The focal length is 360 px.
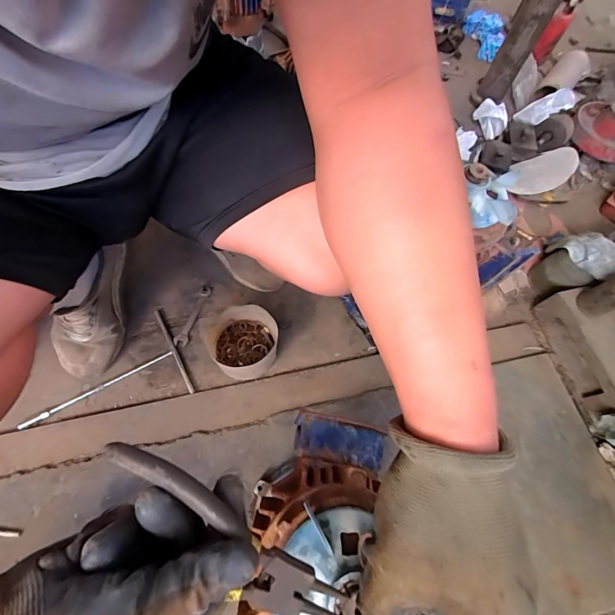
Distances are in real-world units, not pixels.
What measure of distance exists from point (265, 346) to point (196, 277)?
223 mm

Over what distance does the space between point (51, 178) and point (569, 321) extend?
0.884 metres

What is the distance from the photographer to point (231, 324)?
69.3cm

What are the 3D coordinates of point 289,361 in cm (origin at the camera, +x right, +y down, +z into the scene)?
(-3.9, 10.7, 71.6)

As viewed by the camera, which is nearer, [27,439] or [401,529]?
[401,529]

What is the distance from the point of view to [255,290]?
764 mm

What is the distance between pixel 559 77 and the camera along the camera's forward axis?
1.098m

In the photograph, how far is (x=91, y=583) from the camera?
16.7 centimetres

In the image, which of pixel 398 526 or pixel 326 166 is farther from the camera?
pixel 326 166

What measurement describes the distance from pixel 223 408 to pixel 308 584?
1.574 feet

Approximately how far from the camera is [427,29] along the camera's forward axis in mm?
233

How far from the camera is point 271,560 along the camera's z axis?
0.208 m

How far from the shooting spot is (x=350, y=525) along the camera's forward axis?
0.924ft

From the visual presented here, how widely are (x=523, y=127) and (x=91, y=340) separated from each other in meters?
1.182

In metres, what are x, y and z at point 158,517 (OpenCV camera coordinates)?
(-0.079, 0.110, 0.190)

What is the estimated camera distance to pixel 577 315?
28.89 inches

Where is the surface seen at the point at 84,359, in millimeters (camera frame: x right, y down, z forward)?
(-407, 94, 640)

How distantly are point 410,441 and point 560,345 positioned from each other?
73.0cm

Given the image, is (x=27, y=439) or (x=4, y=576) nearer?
(x=4, y=576)

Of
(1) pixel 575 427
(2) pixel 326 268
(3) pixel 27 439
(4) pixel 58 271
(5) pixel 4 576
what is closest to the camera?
(5) pixel 4 576

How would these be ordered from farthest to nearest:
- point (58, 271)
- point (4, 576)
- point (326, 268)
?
point (58, 271) > point (326, 268) > point (4, 576)

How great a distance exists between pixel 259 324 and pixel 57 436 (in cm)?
40.3

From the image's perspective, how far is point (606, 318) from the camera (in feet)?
2.397
